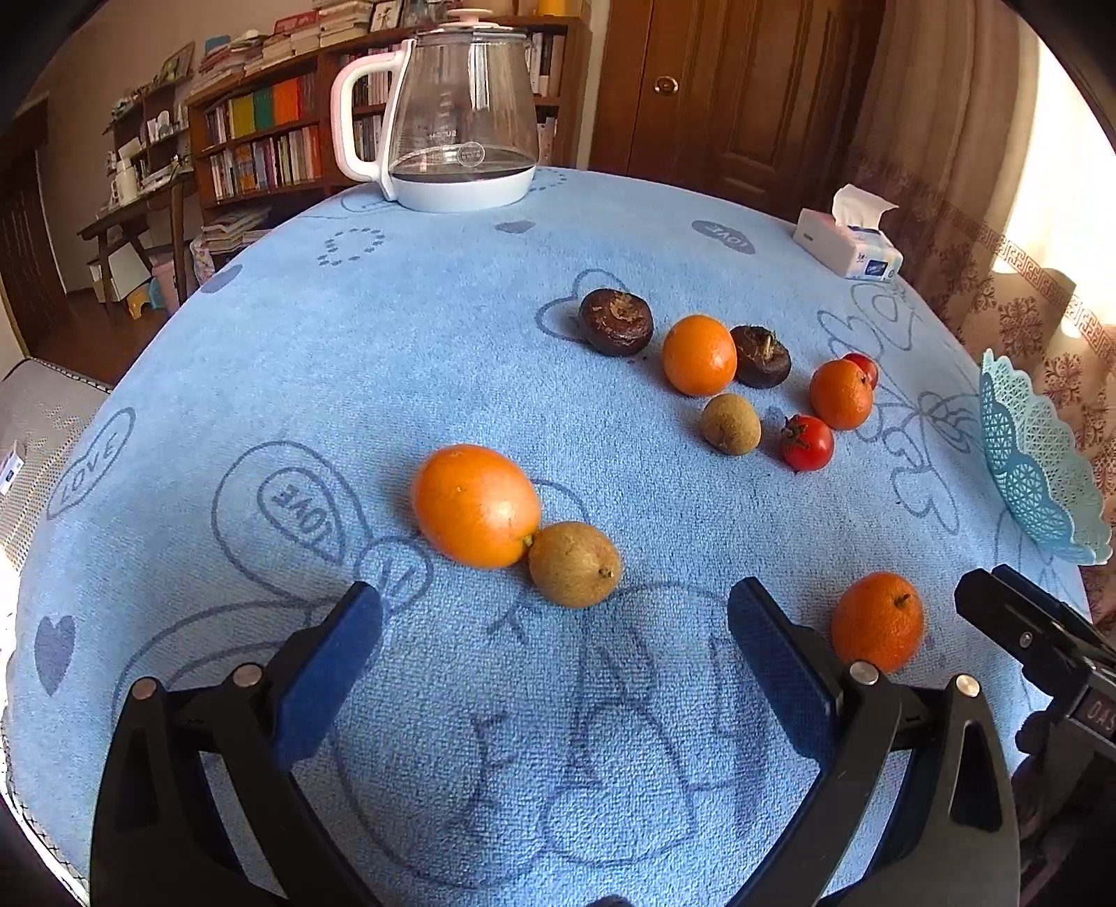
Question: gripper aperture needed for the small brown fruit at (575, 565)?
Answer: Roughly 2.6 cm.

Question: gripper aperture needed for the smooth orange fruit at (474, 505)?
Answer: Roughly 3.9 cm.

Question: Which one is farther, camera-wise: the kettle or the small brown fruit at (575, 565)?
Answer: The kettle.

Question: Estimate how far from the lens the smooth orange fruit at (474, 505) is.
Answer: Roughly 11.9 cm.

